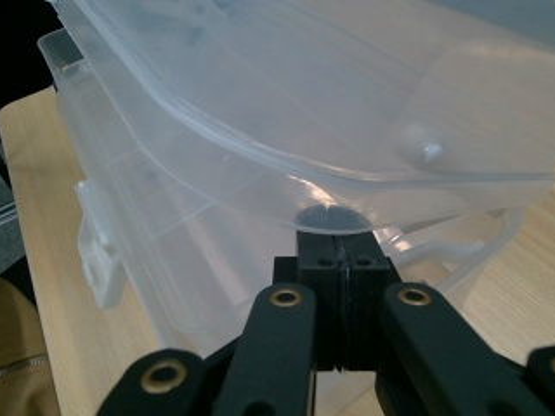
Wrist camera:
[INFO] the spot at (311,292) camera depth: 7 cm.
[INFO] the spot at (156,347) depth estimate: 27 cm.
[INFO] range delta the spot at (25,331) minus the spot at (352,351): 25 cm.
